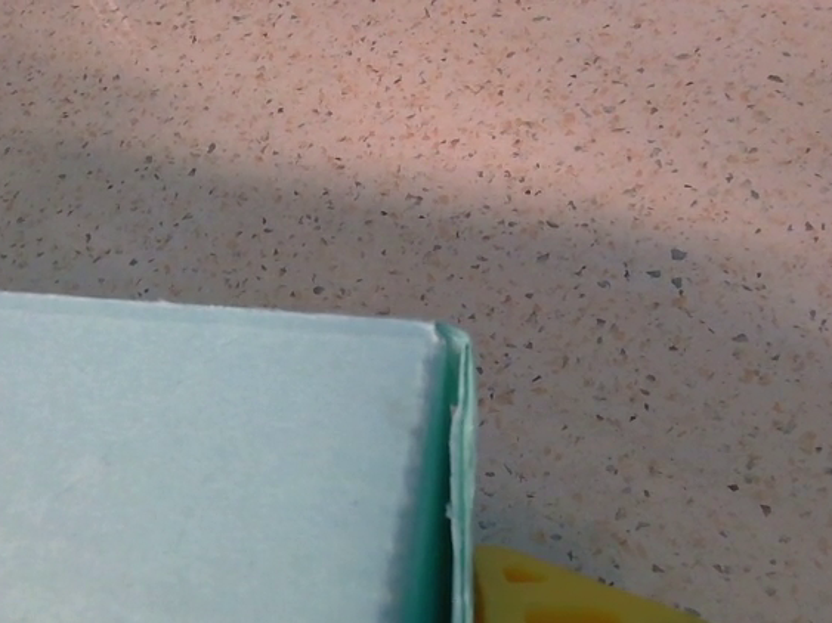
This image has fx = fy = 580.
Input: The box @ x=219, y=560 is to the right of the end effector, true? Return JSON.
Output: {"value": false}
